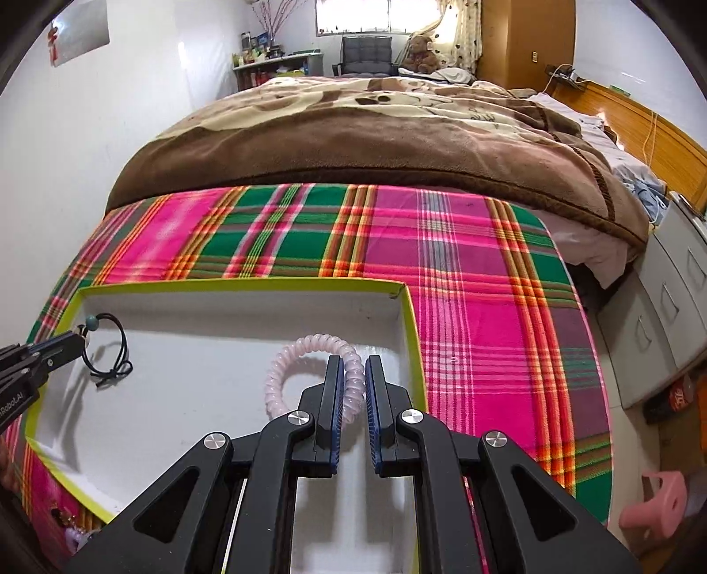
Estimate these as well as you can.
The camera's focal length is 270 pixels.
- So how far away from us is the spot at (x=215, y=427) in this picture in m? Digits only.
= 0.122
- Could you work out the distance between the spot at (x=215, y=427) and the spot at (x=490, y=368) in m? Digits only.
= 0.158
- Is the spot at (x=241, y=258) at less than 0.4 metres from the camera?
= Yes
